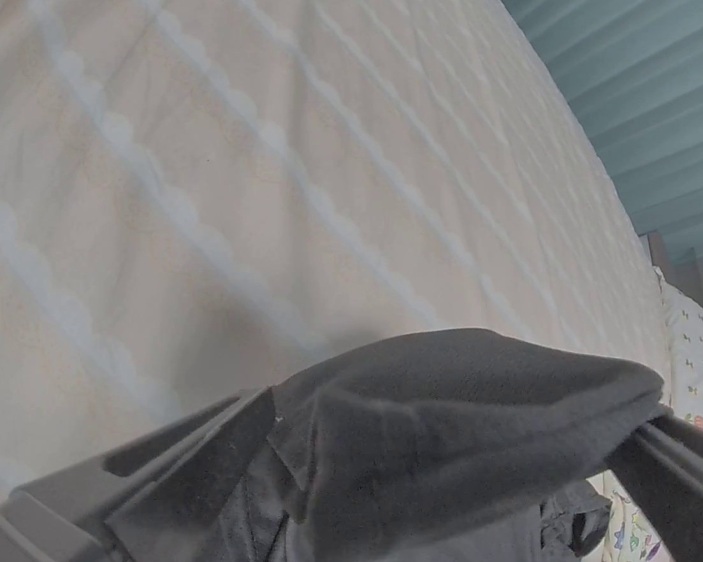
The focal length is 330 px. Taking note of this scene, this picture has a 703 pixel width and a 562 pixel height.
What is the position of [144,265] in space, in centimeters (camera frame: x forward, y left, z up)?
(15.8, 10.4, 0.5)

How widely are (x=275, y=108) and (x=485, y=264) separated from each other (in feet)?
0.781

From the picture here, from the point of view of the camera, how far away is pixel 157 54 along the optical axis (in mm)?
170

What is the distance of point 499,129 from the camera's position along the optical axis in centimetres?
40.9

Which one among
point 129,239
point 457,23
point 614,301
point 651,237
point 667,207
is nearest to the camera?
point 129,239

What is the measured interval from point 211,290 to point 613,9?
1.406 m

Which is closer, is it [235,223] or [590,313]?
[235,223]

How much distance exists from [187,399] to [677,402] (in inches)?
45.60

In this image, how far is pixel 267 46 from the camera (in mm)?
217

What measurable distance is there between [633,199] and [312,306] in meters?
1.611

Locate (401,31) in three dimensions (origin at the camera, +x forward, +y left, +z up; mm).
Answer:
(325, -49, 297)

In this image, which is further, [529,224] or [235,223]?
[529,224]

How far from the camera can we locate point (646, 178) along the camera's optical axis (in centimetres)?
100.9

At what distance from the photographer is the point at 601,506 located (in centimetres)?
29.0

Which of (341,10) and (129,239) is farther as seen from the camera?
(341,10)

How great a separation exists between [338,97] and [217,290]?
0.180m

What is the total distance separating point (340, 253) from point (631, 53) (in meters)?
1.349

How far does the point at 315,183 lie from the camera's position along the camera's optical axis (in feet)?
0.730

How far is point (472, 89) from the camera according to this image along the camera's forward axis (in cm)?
39.1

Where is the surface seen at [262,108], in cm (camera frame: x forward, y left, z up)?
(20.8, 6.5, 11.4)

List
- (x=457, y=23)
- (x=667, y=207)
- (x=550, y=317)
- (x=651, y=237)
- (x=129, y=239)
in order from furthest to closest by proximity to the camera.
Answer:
1. (x=651, y=237)
2. (x=667, y=207)
3. (x=457, y=23)
4. (x=550, y=317)
5. (x=129, y=239)

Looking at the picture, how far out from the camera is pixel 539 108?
55.4 cm

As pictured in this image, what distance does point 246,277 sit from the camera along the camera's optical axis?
18.6 cm
